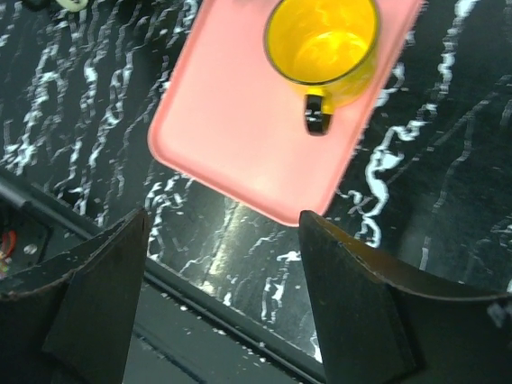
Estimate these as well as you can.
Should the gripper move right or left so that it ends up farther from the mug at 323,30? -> Left.
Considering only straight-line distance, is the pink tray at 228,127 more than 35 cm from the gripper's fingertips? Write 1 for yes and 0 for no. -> 0
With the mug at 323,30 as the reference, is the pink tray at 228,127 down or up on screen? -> Down.
